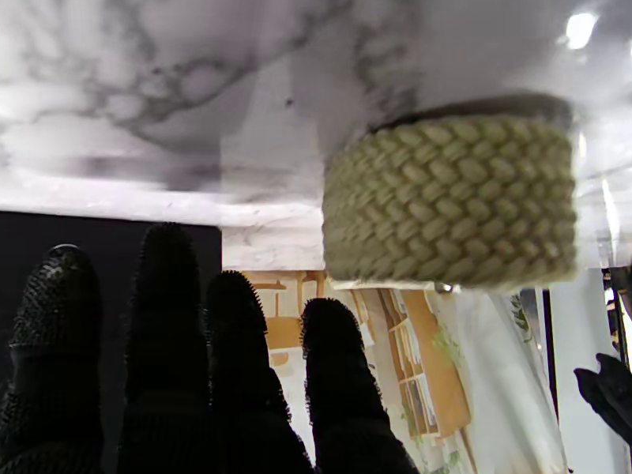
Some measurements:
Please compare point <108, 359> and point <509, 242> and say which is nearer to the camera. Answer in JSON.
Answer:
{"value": "point <509, 242>"}
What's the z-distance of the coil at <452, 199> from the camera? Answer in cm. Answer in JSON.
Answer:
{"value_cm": 8.6}
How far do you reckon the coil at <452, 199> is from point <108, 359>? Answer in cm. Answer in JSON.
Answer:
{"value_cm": 15.6}
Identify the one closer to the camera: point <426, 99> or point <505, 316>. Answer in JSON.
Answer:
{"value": "point <426, 99>"}
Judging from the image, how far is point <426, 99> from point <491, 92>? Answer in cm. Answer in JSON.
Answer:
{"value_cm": 1.2}
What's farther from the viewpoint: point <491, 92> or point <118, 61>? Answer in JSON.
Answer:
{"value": "point <491, 92>"}
